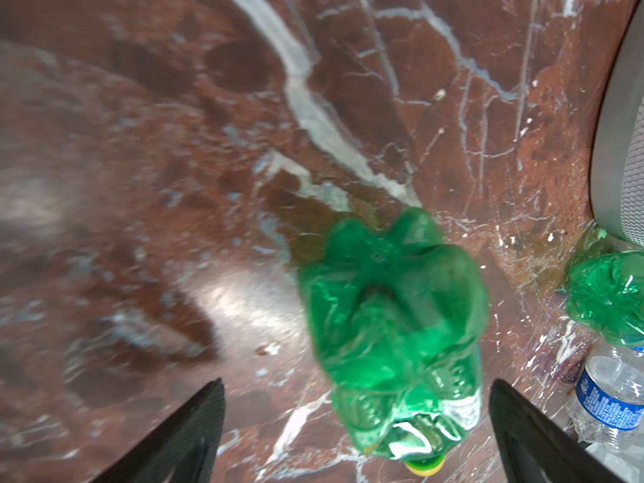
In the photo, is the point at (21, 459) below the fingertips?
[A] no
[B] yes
[B] yes
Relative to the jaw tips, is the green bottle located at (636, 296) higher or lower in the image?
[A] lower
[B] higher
[B] higher
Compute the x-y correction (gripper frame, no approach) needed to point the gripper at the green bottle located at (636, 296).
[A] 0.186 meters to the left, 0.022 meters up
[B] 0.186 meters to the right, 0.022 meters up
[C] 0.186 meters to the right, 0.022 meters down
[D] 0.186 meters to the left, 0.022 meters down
[C] 0.186 meters to the right, 0.022 meters down
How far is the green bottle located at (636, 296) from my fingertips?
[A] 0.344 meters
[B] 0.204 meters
[B] 0.204 meters
